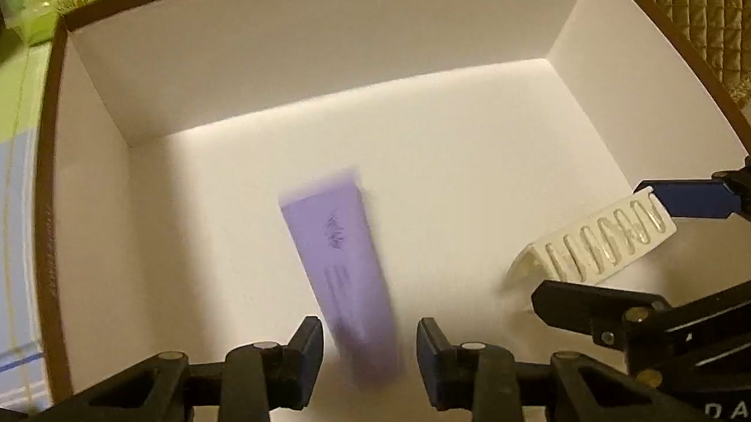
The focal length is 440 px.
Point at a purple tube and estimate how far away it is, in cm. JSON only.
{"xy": [346, 270], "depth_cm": 21.7}
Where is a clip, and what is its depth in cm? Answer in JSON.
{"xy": [597, 238], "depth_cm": 16.5}
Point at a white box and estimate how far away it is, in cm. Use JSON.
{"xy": [323, 43], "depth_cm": 24.1}
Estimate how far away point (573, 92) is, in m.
0.320
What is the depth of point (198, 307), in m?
0.218
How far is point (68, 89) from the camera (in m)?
0.152
